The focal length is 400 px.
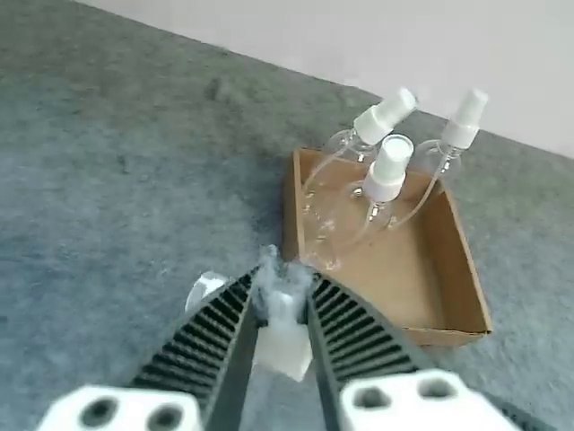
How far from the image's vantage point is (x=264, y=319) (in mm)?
119

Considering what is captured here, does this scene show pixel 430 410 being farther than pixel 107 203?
No

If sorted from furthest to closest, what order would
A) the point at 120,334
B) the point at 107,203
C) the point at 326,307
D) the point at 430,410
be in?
the point at 107,203 > the point at 120,334 > the point at 326,307 > the point at 430,410

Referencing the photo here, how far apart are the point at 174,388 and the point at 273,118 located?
0.352 m

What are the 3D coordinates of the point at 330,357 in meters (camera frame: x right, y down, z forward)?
(0.009, 0.031, 0.087)

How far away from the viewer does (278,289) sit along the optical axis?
0.380 ft

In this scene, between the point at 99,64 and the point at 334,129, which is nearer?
the point at 99,64

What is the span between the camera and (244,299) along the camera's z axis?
0.117 m

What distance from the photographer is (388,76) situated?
48.0 cm

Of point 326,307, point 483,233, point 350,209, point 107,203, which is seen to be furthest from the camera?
point 483,233

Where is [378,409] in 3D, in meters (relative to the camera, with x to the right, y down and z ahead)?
(0.016, 0.035, 0.073)

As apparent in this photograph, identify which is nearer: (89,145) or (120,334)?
(120,334)

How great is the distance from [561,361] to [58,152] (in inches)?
17.98

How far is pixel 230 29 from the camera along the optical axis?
1.444ft

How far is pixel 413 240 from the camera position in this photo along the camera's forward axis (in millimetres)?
378

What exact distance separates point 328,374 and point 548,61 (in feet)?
1.663

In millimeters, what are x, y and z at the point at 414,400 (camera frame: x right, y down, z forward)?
(23, 33, 72)

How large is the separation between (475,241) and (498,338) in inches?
3.82

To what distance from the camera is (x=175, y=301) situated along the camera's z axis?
11.18 inches

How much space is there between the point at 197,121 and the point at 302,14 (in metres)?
0.165

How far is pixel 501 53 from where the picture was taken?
17.63 inches

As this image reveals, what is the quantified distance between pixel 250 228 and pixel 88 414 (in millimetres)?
260

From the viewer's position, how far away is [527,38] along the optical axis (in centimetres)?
43.0
